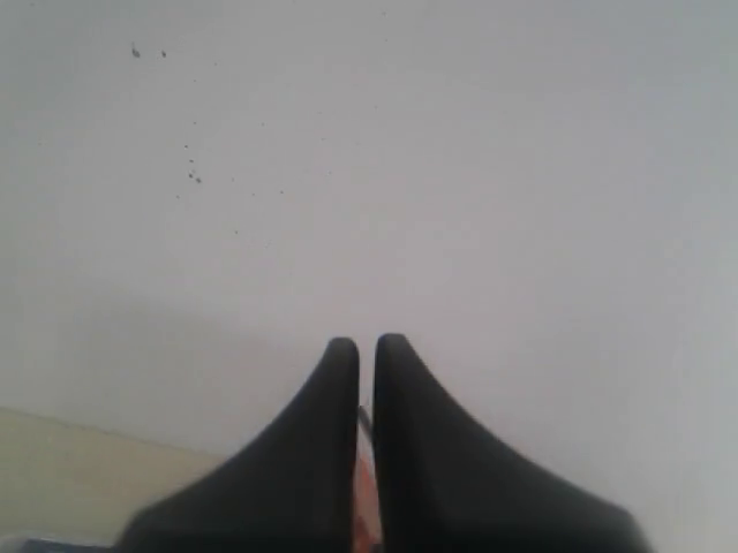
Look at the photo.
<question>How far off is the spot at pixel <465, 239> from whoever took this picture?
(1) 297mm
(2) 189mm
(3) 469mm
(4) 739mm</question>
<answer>(4)</answer>
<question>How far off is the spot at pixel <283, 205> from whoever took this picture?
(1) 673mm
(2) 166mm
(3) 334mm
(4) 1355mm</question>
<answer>(1)</answer>
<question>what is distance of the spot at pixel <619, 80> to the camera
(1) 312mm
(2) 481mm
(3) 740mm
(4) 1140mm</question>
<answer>(3)</answer>
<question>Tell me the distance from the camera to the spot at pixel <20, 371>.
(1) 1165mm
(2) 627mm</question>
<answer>(2)</answer>
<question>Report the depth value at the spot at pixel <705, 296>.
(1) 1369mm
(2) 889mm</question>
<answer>(2)</answer>
